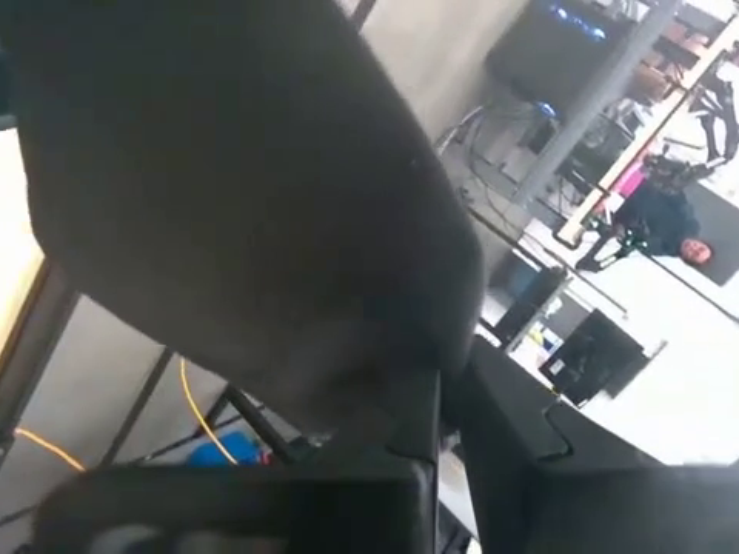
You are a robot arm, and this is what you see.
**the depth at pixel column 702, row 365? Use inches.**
~133 inches

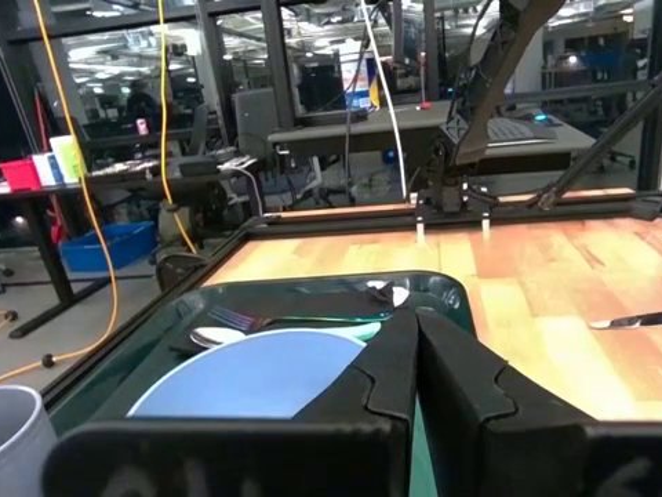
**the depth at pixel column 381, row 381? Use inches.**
~3 inches

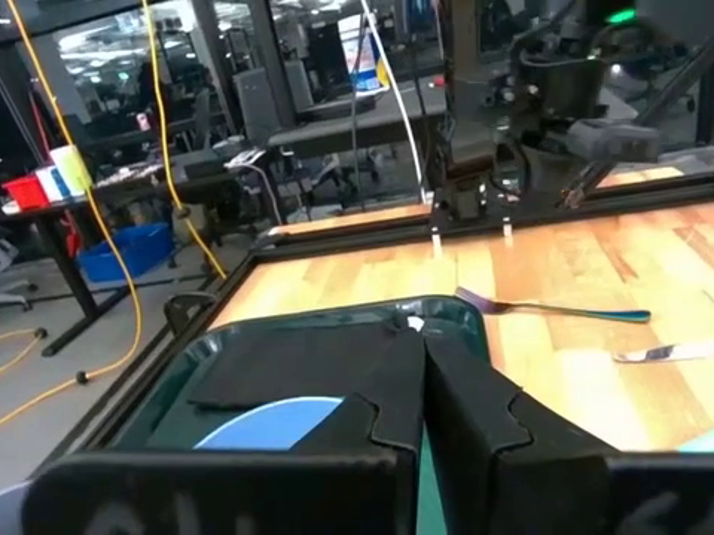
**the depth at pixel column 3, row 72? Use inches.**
~177 inches

